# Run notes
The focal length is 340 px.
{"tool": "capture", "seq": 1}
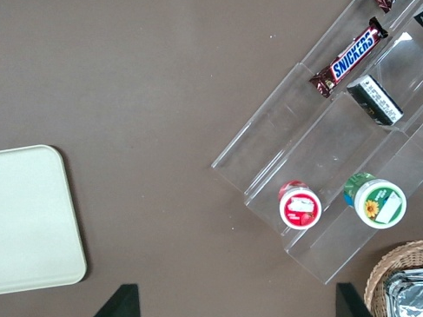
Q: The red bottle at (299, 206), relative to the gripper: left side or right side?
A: Right
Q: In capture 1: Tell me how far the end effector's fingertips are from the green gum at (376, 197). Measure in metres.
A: 0.262 metres
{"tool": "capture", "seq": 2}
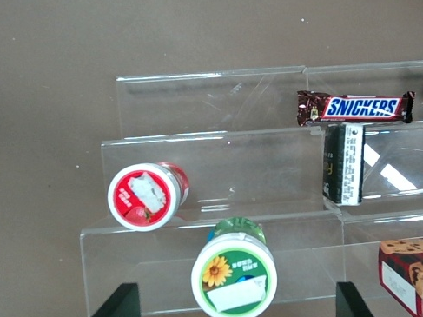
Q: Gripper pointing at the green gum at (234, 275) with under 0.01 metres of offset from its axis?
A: No
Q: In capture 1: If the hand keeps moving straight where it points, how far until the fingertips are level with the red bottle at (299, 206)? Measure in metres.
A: 0.286 metres
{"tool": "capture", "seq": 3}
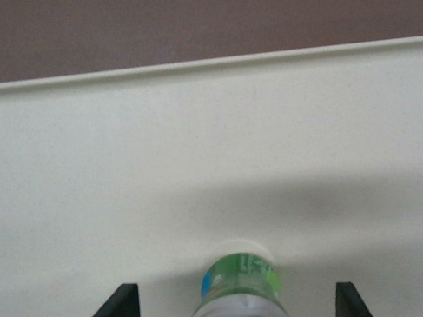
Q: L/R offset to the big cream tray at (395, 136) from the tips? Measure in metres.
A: 0.100 metres right
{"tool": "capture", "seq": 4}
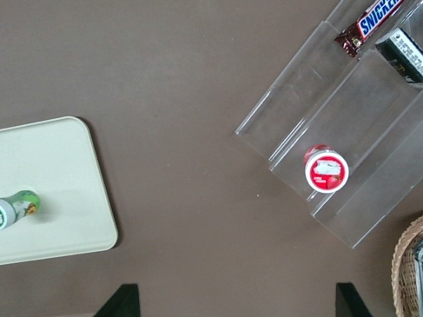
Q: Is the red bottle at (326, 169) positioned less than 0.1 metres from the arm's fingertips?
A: No
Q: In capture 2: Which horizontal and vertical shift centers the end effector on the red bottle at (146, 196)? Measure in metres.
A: 0.082 metres left, 0.018 metres up
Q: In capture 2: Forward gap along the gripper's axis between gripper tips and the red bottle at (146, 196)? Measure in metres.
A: 0.115 metres
